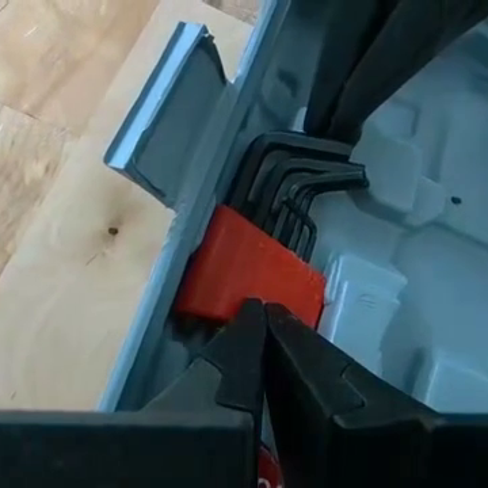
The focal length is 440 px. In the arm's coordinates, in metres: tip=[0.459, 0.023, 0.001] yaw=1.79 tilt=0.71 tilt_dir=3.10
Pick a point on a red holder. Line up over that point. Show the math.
Red holder: at (250, 277)
Going straight down, the gripper lands at: (243, 332)
Error right in the image: about 0.000 m
Error up in the image: about 0.013 m
Image right, in the arm's axes = (cos(yaw), sin(yaw)) = (cos(1.79), sin(1.79)) = (-0.217, 0.976)
Image up, in the arm's axes = (-sin(yaw), cos(yaw)) = (-0.976, -0.217)
Move = error right * image right + error up * image up = 0.000 * (-0.217, 0.976) + 0.013 * (-0.976, -0.217) = (-0.013, -0.003) m
New position = tip + move = (0.459, 0.023) + (-0.013, -0.003) = (0.446, 0.020) m
Length of the move = sqrt((-0.013)^2 + (-0.003)^2) = 0.013 m
Lined up before moving (within 0.02 m)? 0.013 < 0.02, so yes
